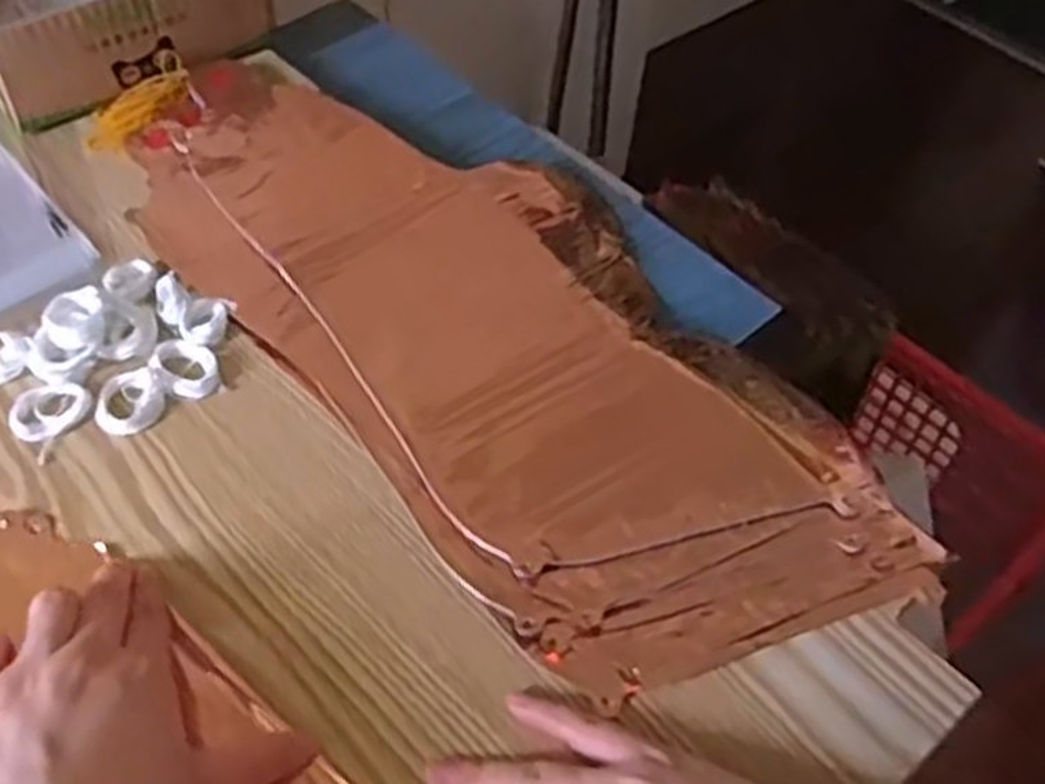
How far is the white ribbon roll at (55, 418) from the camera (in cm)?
51.0
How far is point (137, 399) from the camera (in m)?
0.515
